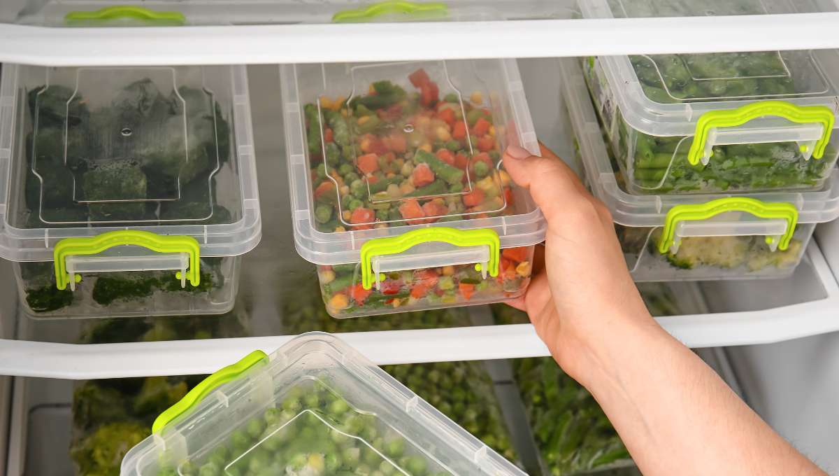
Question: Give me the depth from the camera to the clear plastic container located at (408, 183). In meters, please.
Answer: 0.786

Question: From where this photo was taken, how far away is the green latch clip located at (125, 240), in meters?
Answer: 0.745

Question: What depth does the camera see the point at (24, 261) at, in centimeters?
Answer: 75.4

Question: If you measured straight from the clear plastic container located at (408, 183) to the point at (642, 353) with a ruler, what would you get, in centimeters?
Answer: 16.1

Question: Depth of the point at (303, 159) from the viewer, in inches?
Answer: 30.9

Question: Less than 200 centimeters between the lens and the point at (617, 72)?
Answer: yes

